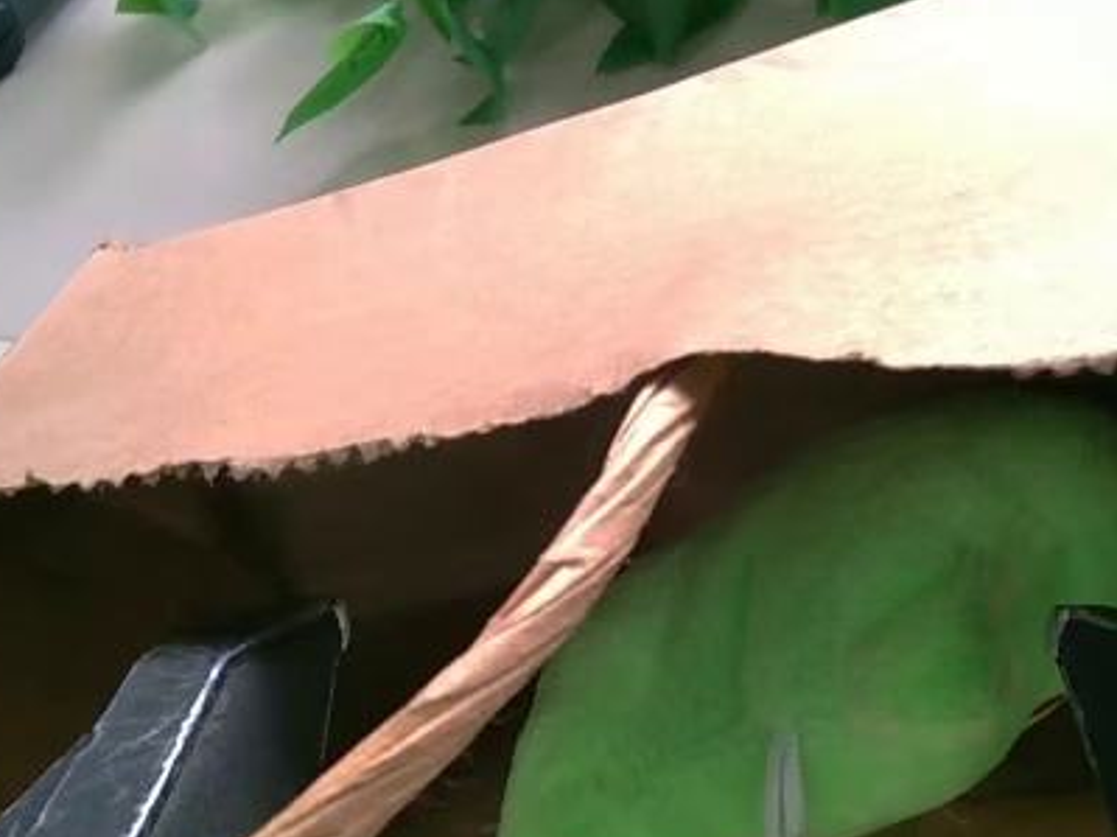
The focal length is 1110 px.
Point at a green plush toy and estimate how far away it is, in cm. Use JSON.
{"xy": [855, 634], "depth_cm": 13.2}
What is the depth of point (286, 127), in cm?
38.2
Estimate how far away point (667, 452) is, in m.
0.077
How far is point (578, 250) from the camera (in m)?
0.119
